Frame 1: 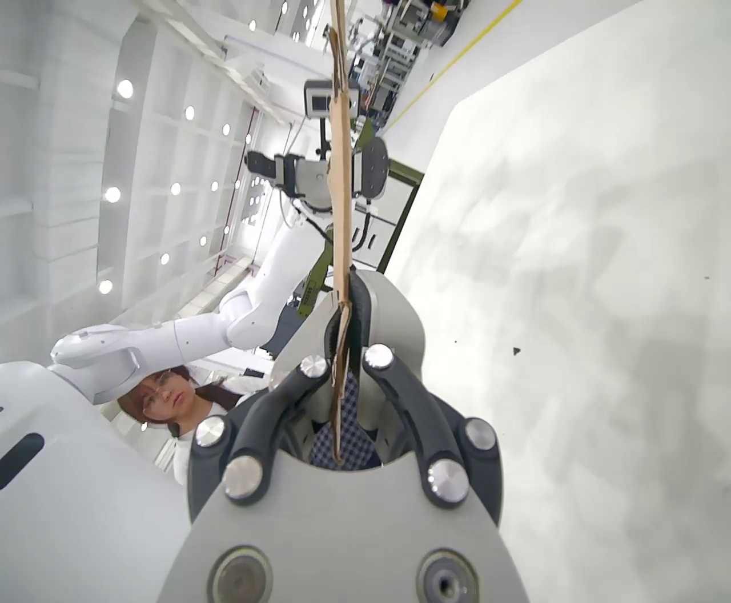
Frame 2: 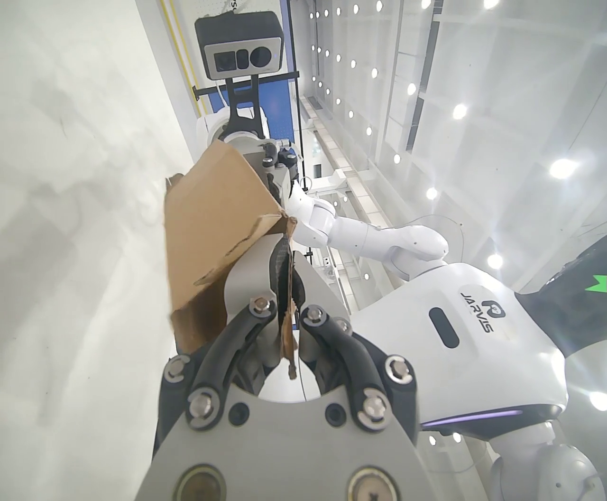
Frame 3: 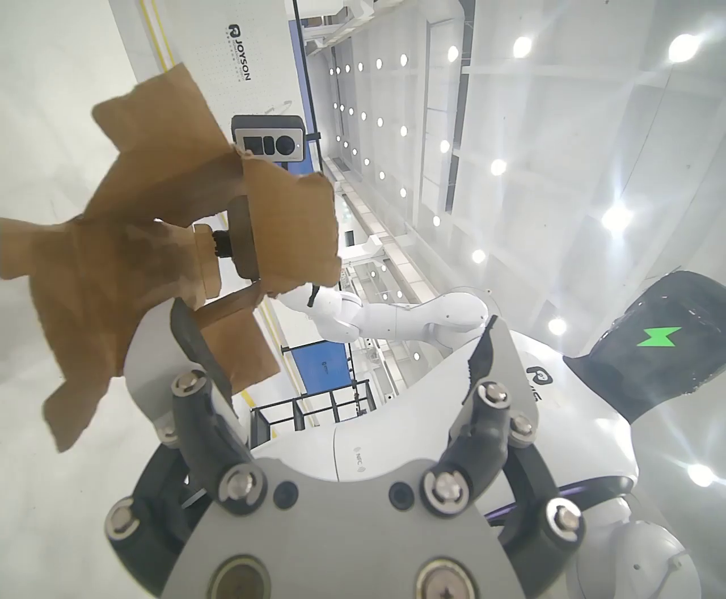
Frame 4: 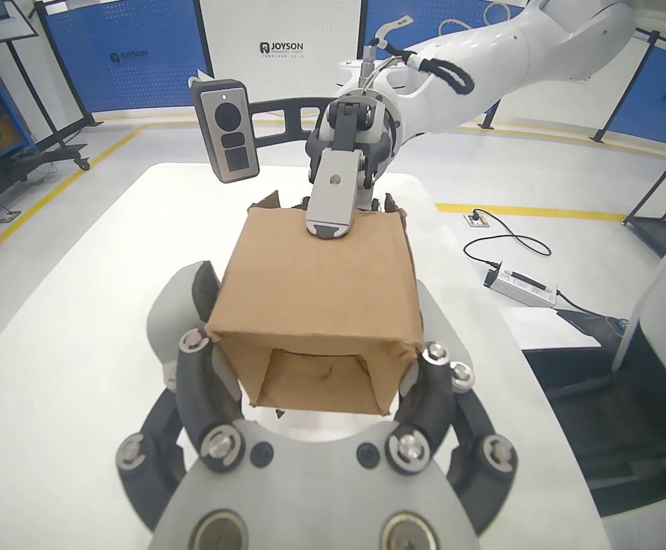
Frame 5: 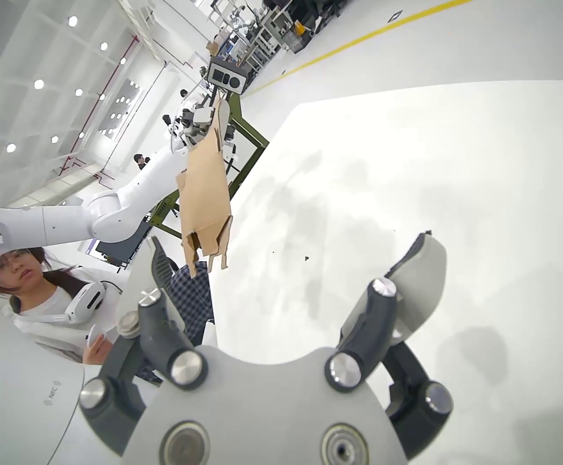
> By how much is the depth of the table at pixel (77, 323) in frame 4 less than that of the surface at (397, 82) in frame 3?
520cm
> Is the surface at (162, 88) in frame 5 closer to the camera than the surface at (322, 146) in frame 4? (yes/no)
no
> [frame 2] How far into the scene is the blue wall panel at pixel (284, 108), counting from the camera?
263cm
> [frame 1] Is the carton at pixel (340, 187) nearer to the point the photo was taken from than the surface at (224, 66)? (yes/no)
yes
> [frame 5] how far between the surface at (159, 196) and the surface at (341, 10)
315cm
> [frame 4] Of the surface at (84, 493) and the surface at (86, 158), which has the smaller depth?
the surface at (84, 493)
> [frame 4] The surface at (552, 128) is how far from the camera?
273cm
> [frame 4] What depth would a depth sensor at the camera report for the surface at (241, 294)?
10cm
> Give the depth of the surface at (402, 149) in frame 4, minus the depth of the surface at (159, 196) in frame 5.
171cm
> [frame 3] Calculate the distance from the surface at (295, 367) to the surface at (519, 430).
426cm
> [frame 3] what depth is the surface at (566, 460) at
32cm
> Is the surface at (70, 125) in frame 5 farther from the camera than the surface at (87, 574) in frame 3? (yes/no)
yes
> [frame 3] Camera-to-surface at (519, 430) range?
7cm
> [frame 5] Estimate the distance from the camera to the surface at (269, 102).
264cm
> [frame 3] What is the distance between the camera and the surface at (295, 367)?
414cm
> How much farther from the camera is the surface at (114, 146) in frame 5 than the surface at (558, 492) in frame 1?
466cm
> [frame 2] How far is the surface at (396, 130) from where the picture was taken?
516cm
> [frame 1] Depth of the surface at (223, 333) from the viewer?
53cm
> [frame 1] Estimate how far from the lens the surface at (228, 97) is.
509cm
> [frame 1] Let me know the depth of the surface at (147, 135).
381cm
